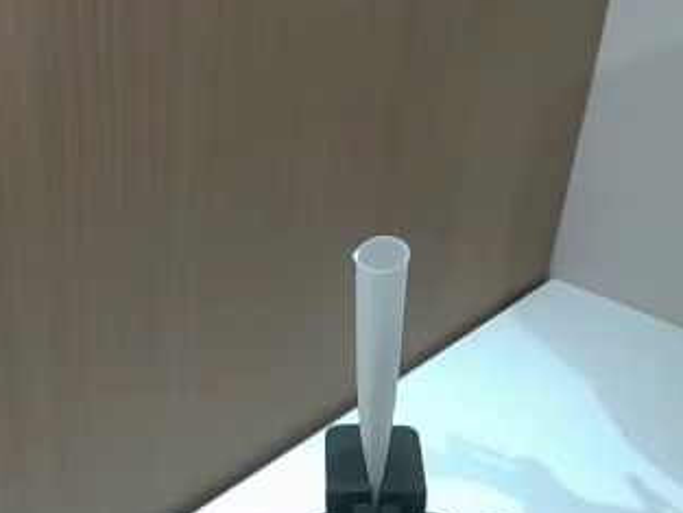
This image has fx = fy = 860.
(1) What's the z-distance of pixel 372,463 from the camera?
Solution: 0.159 m.
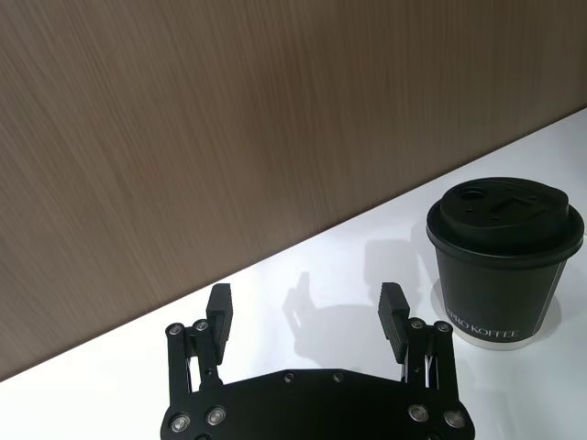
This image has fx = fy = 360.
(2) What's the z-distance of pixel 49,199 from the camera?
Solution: 0.308 m.
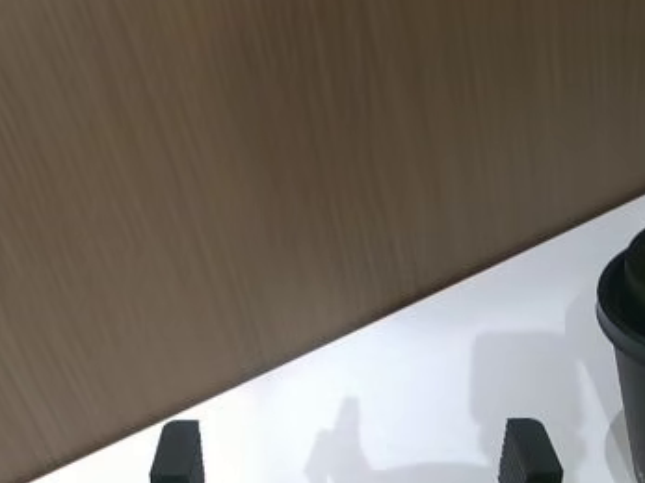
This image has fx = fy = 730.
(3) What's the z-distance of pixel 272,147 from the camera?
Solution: 0.380 m.
